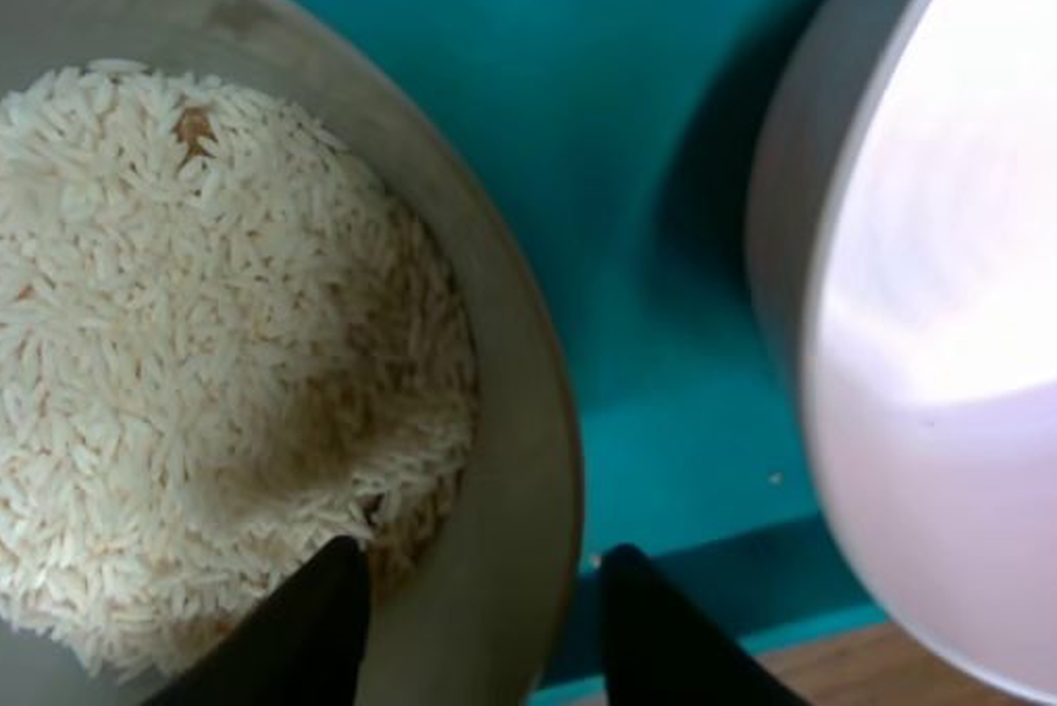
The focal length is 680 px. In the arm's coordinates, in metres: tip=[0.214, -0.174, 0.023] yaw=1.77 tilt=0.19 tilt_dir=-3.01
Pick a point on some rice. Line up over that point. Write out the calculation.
Rice: at (167, 338)
Spot straight below the gripper: (480, 572)
Error right in the image ≈ -0.051 m
Error up in the image ≈ 0.028 m
Image right, in the arm's axes = (cos(yaw), sin(yaw)) = (cos(1.77), sin(1.77)) = (-0.198, 0.980)
Image up, in the arm's axes = (-sin(yaw), cos(yaw)) = (-0.980, -0.198)
Move = error right × image right + error up × image up = -0.051 × (-0.198, 0.980) + 0.028 × (-0.980, -0.198) = (-0.017, -0.056) m
New position = tip + move = (0.214, -0.174) + (-0.017, -0.056) = (0.197, -0.230) m
Length of the move = √((-0.017)² + (-0.056)²) = 0.059 m
Lined up before the move (within 0.02 m)? 0.059 ≥ 0.02, so no
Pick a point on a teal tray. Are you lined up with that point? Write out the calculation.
Teal tray: at (589, 67)
Spot straight below the gripper: (480, 572)
Error right in the image ≈ 0.017 m
Error up in the image ≈ 0.069 m
Image right, in the arm's axes = (cos(yaw), sin(yaw)) = (cos(1.77), sin(1.77)) = (-0.198, 0.980)
Image up, in the arm's axes = (-sin(yaw), cos(yaw)) = (-0.980, -0.198)
Move = error right × image right + error up × image up = 0.017 × (-0.198, 0.980) + 0.069 × (-0.980, -0.198) = (-0.071, 0.003) m
New position = tip + move = (0.214, -0.174) + (-0.071, 0.003) = (0.143, -0.171) m
Length of the move = √((-0.071)² + 0.003²) = 0.071 m
Lined up (within 0.02 m)? 0.071 ≥ 0.02, so no
